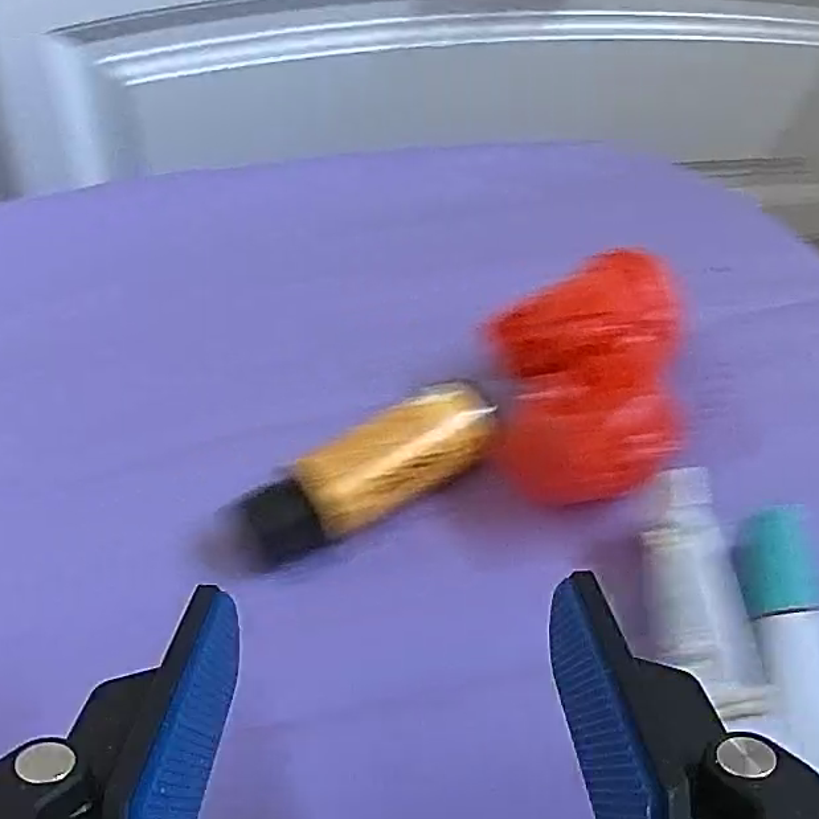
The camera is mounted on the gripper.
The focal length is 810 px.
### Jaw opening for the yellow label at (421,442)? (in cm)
2.3 centimeters

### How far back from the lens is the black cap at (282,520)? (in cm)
19.6 centimeters

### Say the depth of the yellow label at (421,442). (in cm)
20.9 centimeters

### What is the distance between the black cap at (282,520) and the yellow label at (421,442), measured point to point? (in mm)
41 millimeters

